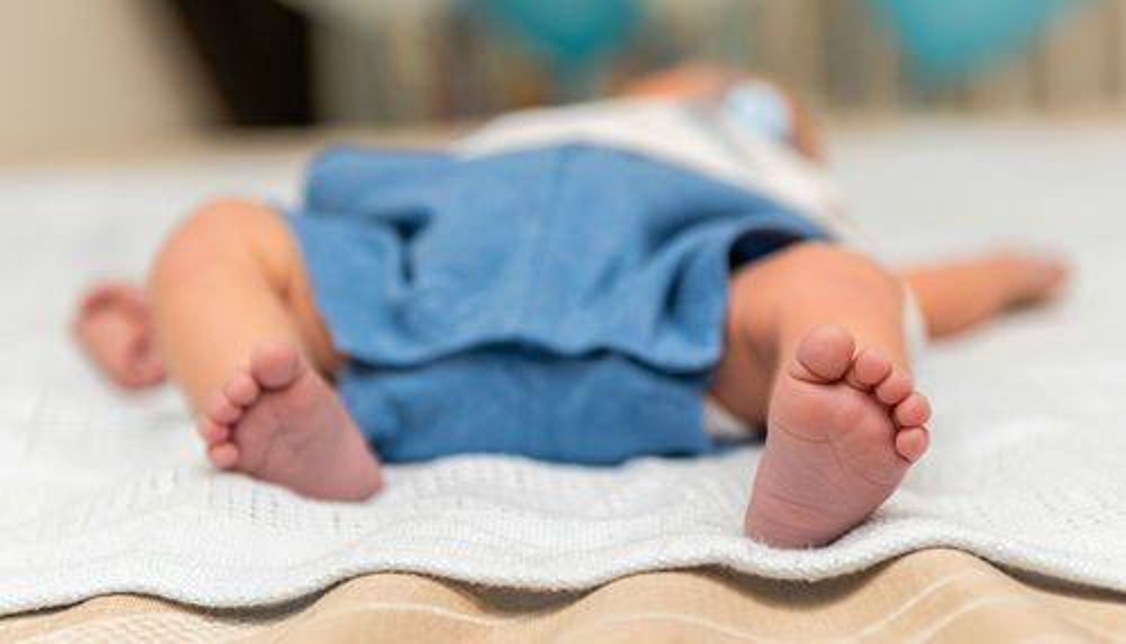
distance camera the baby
82.4 centimeters
